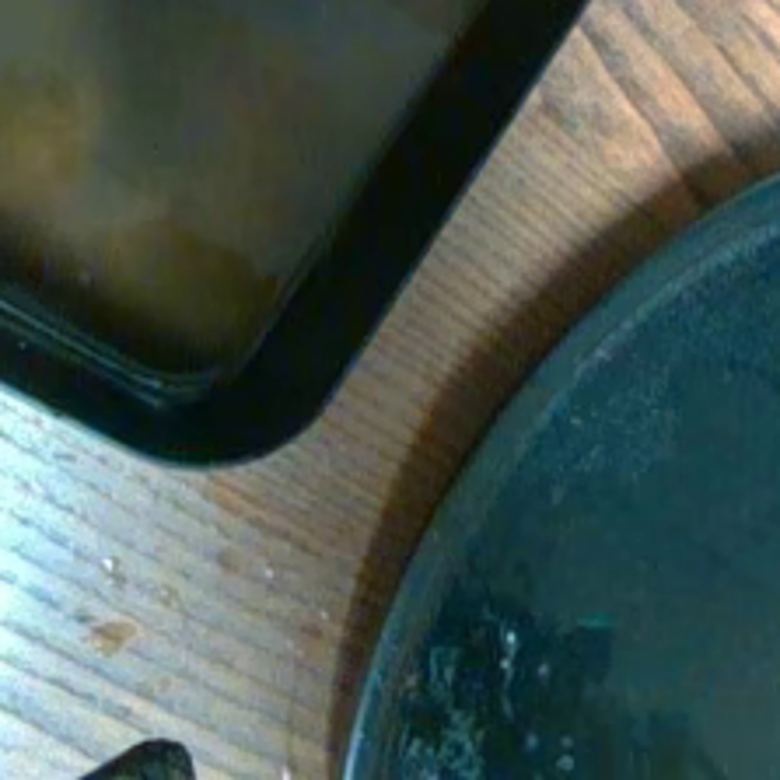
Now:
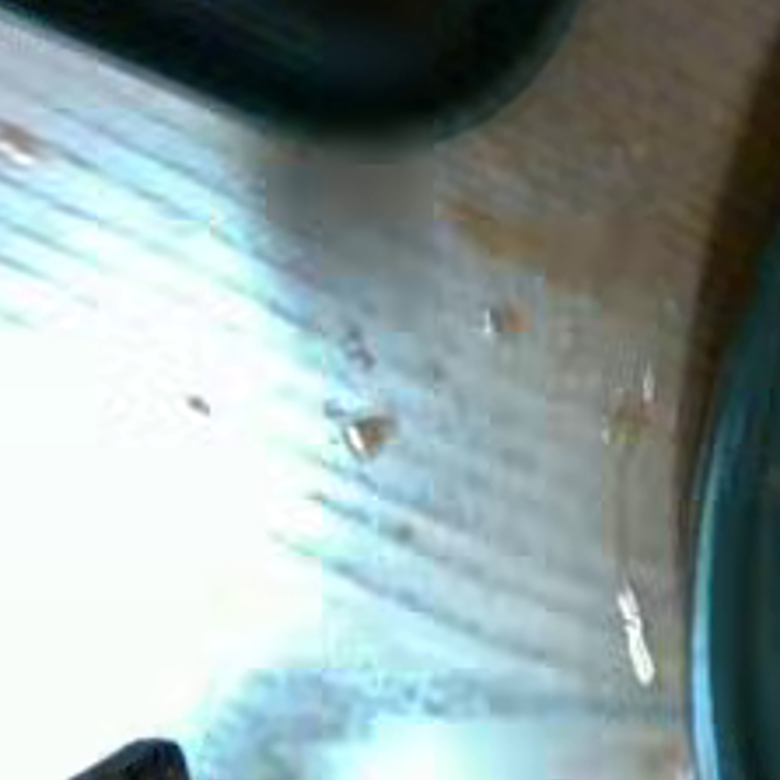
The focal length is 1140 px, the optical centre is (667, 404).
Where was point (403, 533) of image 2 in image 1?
[123, 713]
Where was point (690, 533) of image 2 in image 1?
[346, 718]
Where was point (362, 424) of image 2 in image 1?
[105, 628]
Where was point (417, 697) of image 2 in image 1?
out of view
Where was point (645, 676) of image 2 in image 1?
out of view
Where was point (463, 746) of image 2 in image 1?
out of view
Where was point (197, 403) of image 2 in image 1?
out of view
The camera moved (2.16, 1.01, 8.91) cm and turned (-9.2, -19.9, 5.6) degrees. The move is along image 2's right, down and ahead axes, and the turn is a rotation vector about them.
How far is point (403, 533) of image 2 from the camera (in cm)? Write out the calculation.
Match in image 1: (123, 713)
Lens distortion: small
Without the rotation = (123, 713) rotated by (9.2, 19.9, -5.6) degrees = (584, 530)
Shift in x = 584 - 403 = 181 px
Pixels from centre = 584 - 667 = -83 px
Depth = (focal length * move right - pixels from centre * move ahead) / shift = (1140 * 2.16 - (-83) * 8.91) / 181 = (2462.4 - (-739.53)) / 181 = 3201.93 / 181 = 17.7 cm
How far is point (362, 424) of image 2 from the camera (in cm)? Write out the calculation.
Match in image 1: (105, 628)
Lens distortion: small
Without the rotation = (105, 628) rotated by (9.2, 19.9, -5.6) degrees = (559, 458)
Shift in x = 559 - 362 = 197 px
Pixels from centre = 559 - 667 = -108 px
Depth = (focal length * move right - pixels from centre * move ahead) / shift = (1140 * 2.16 - (-108) * 8.91) / 197 = (2462.4 - (-962.28)) / 197 = 3424.68 / 197 = 17.4 cm
